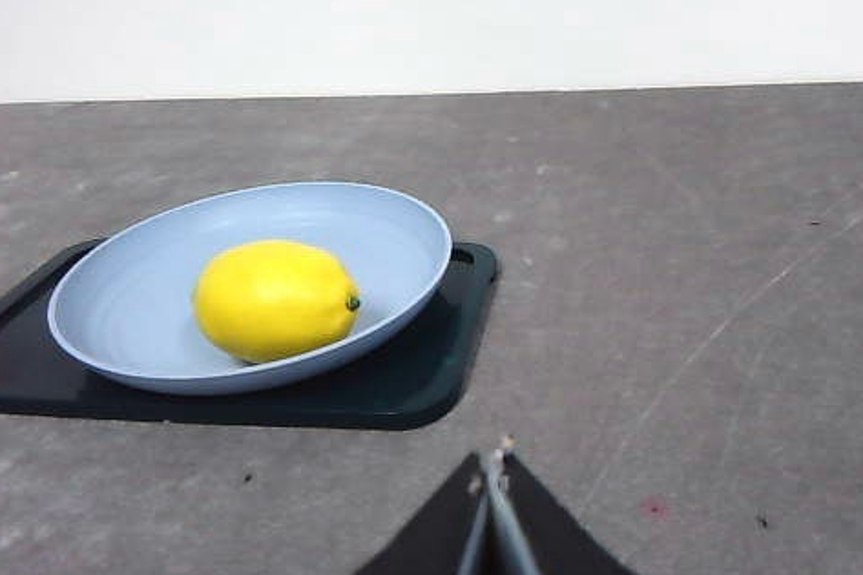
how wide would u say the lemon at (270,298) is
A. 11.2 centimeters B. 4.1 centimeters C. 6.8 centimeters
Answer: C
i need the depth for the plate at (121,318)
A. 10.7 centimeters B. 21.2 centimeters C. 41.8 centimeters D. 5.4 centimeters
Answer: C
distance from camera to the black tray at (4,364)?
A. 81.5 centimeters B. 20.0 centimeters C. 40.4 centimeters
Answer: C
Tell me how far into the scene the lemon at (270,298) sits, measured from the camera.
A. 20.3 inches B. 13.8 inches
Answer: B
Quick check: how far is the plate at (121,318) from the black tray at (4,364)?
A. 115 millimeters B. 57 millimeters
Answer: B
